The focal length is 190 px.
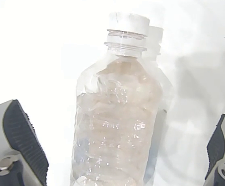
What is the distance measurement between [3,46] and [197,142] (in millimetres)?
233

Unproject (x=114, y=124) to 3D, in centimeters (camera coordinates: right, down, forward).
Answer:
(0.2, 2.2, 13.4)

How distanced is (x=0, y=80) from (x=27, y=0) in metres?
0.100

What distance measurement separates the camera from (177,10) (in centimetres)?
15.7

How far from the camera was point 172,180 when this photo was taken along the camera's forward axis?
18.5 cm

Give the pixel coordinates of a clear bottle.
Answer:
[112, 133]

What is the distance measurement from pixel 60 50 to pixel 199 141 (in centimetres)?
16.1

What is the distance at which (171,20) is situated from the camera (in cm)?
16.0

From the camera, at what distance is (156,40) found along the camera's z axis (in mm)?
167

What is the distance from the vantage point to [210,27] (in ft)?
0.493

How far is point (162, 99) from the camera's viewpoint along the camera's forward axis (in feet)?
0.572

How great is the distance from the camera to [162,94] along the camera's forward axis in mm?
173

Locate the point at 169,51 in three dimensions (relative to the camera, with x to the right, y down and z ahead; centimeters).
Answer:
(4.8, -3.5, 16.5)

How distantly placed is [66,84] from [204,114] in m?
0.139

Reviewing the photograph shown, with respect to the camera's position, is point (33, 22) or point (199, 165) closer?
point (199, 165)

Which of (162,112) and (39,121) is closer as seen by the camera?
(162,112)

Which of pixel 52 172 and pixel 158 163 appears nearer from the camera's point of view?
pixel 158 163

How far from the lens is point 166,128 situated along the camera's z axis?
17.8 cm
